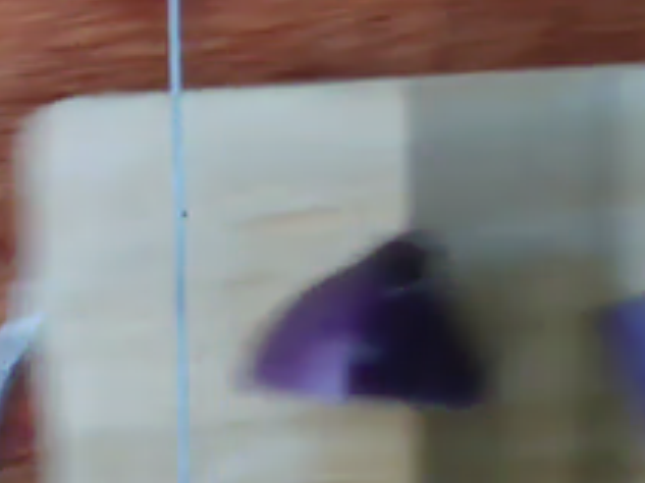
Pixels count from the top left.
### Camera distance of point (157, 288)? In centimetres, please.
40.7 centimetres.

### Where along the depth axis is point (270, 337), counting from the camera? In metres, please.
0.407 metres.

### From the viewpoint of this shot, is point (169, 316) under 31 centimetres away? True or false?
False.

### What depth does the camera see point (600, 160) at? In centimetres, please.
43.1 centimetres.

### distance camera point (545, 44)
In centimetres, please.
44.8 centimetres.

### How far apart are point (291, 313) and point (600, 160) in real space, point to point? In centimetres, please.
10.6 centimetres.

